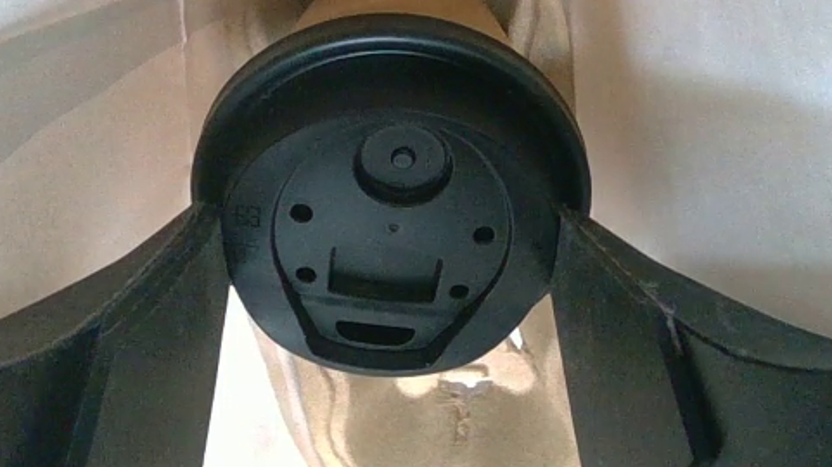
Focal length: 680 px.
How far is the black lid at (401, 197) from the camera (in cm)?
15.6
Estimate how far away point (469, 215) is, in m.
0.14
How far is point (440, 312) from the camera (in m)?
0.16
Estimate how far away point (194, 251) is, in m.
0.12
